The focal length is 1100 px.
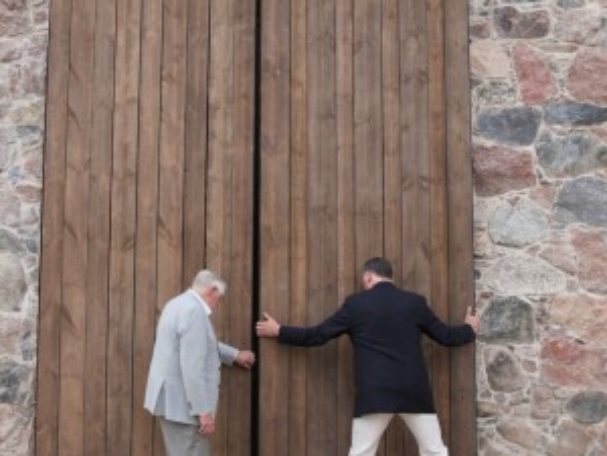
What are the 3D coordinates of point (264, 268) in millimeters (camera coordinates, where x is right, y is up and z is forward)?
(-240, -243, 6660)

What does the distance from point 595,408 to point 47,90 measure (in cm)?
386

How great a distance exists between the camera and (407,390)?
6.13 meters

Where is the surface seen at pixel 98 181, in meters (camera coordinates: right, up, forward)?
(-1.27, 0.29, 6.75)

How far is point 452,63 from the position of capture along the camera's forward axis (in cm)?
681

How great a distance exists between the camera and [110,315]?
6.66 metres

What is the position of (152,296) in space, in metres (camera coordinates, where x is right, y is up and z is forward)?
(-0.91, -0.42, 6.66)

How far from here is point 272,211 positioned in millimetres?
6710

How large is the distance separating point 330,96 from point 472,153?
939 mm

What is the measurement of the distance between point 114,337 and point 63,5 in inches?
83.0

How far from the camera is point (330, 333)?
6.32 meters

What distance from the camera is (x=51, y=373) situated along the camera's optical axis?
21.8 feet

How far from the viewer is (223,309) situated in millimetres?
6659

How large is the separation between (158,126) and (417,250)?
69.6 inches

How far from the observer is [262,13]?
6864 mm

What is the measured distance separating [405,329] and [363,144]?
1234 millimetres

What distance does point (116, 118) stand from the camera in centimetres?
680

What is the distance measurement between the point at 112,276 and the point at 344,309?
1.46 meters
